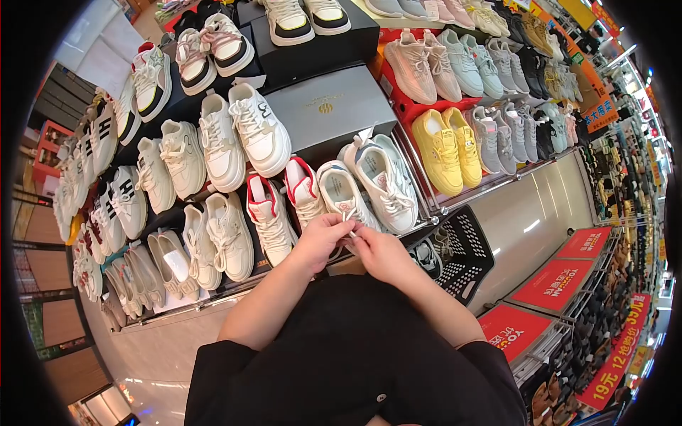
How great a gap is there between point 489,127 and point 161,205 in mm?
961

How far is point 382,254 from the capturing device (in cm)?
35.4

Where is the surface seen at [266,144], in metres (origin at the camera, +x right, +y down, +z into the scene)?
(-0.168, -0.161, 0.413)

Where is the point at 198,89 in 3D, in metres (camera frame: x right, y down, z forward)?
(-0.337, -0.302, 0.339)

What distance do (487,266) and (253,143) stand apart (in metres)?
1.149

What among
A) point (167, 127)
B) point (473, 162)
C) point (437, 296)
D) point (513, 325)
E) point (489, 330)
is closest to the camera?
point (437, 296)

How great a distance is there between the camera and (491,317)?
46.94 inches

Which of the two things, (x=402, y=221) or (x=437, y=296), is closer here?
(x=437, y=296)

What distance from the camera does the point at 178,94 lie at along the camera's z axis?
1.230 feet

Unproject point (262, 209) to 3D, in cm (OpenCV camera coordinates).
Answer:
(-17.6, -2.6, 43.0)

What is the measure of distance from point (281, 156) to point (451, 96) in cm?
47.7

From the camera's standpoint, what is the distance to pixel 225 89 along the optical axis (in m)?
0.404

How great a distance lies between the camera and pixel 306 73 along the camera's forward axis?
0.487 meters

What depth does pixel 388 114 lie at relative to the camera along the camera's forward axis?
499 millimetres

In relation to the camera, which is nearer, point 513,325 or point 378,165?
point 378,165

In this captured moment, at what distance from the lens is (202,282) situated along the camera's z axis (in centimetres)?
49.4

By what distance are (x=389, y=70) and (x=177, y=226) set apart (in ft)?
2.592

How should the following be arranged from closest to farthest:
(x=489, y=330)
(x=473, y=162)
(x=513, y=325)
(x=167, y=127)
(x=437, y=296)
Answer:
(x=437, y=296), (x=167, y=127), (x=473, y=162), (x=513, y=325), (x=489, y=330)

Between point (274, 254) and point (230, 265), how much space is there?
4.94 inches

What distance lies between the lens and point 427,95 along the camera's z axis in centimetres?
46.5

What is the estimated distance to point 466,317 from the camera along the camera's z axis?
1.107 feet

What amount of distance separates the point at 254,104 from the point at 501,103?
2.820 feet

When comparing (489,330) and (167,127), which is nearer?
(167,127)
